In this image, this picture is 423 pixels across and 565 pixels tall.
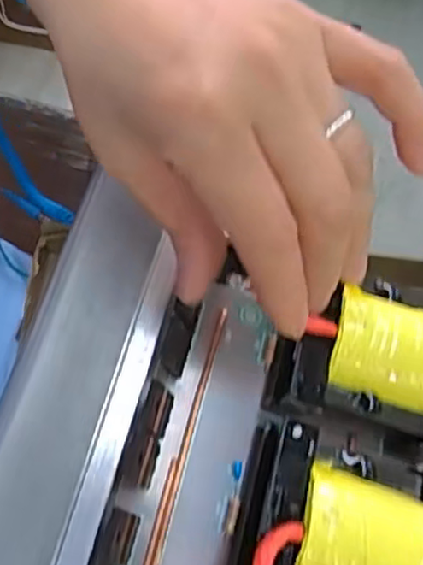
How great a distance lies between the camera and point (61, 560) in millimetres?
212

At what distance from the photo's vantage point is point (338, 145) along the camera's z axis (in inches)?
7.05

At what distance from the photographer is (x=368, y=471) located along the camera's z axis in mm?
215

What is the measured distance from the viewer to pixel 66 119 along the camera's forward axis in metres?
0.542

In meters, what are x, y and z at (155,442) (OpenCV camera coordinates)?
(-0.022, 0.057, 0.238)

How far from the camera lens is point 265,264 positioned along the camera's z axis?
0.178 meters

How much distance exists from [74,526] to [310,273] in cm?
11.6

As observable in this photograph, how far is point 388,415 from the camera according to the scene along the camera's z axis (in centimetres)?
22.3

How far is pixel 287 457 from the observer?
209mm

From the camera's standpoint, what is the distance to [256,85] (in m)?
0.157

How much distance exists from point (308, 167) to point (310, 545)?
0.107 metres

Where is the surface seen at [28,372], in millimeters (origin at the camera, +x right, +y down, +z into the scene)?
(-68, 32, 227)

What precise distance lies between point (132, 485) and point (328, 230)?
0.118 m

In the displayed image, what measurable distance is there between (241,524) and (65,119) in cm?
41.6

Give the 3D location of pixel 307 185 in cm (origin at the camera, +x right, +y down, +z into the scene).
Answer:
(2.6, -2.8, 17.3)

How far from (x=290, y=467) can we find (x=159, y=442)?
53 mm

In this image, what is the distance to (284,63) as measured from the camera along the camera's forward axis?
163 mm
